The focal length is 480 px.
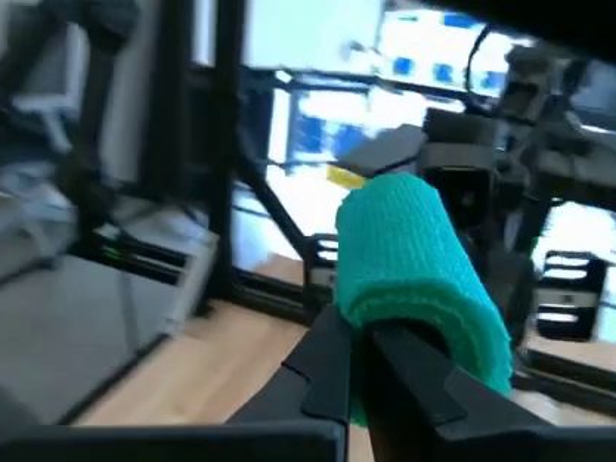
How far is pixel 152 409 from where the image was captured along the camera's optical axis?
0.50 meters

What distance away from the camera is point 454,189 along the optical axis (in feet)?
0.97

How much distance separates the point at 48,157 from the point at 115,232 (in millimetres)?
1609

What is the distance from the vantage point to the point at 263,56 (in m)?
2.80

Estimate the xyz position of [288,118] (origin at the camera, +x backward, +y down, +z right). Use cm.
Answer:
(-320.1, -74.5, -12.6)

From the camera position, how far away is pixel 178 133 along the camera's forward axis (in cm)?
274.8

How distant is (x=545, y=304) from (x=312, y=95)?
2982 millimetres

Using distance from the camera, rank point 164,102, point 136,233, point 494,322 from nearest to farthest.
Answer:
point 494,322 < point 136,233 < point 164,102

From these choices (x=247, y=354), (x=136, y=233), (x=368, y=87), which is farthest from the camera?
(x=368, y=87)

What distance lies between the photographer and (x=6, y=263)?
2140 millimetres

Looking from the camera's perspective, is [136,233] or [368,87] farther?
[368,87]

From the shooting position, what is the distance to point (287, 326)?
67.1 centimetres

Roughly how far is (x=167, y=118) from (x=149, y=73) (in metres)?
0.29

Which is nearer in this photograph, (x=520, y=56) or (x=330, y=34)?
(x=520, y=56)

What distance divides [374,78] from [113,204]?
2.62 m

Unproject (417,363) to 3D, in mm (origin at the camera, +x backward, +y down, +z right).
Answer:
(-75, 21, 17)

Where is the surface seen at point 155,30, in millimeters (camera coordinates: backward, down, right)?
(-2703, -1127, -853)

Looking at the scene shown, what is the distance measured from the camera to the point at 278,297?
0.71m

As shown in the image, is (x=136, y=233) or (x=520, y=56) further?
(x=136, y=233)

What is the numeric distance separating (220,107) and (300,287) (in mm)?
292

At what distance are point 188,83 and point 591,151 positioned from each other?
212.1cm

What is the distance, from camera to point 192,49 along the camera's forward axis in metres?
2.51

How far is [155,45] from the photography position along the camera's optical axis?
2.71 m
